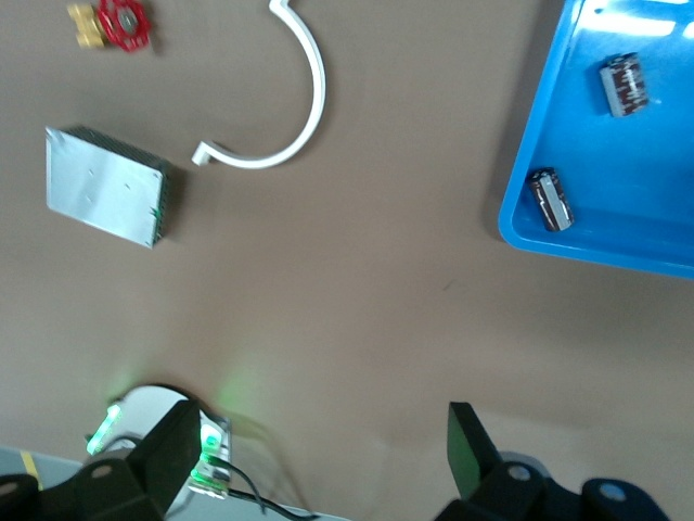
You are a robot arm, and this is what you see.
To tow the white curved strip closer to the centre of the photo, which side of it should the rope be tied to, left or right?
Right
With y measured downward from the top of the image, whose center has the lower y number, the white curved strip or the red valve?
The red valve
